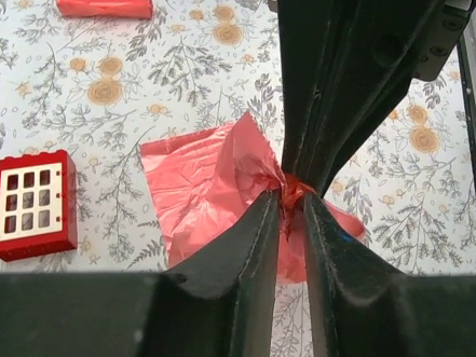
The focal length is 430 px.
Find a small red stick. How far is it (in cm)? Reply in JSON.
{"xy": [104, 5], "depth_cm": 55.4}
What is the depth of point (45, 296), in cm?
3.2
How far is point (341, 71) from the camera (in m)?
0.13
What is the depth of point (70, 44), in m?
0.54
